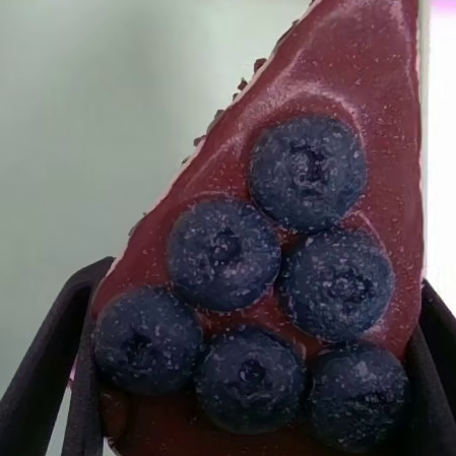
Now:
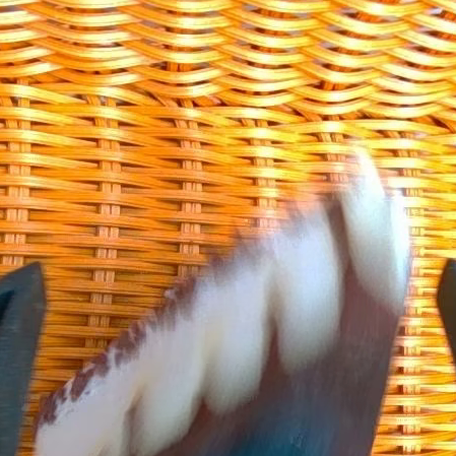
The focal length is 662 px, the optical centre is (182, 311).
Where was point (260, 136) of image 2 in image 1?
out of view
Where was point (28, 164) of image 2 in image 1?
out of view
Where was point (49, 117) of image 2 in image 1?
out of view
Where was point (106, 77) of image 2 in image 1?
out of view
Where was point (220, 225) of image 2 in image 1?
out of view
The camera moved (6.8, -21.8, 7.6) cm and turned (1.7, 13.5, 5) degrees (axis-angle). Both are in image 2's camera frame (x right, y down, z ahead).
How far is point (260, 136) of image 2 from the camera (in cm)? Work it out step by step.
Same point in image 1: out of view, so can't triangulate
Depth by eye ≈ 18.9 cm
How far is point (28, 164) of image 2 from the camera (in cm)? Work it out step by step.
Same point in image 1: out of view, so can't triangulate
Depth by eye ≈ 17.5 cm
